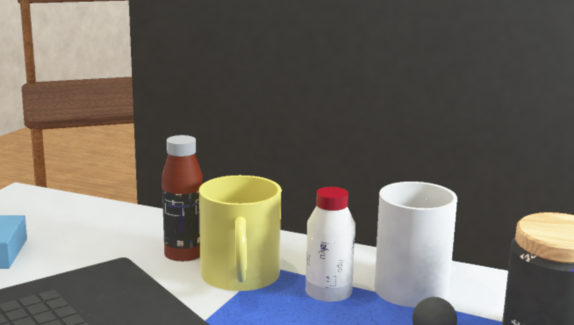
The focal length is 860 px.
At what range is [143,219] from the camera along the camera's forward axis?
40.05 inches

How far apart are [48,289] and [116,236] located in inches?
6.18

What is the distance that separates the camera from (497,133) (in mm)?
1182

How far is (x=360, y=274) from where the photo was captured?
88.9 cm

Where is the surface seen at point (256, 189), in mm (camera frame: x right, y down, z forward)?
(-32, 28, 895)

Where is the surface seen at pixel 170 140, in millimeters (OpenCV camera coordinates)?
(-120, -22, 883)

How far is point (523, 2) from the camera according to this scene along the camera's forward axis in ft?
3.66

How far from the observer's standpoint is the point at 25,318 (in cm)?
76.5

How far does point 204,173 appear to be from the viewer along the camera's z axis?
138.2 centimetres

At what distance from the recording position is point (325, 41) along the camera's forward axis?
48.70 inches

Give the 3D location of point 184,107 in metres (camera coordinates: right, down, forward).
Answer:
(-0.163, -0.087, 1.360)

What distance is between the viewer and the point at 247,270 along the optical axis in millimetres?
843

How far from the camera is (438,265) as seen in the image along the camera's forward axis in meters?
0.81
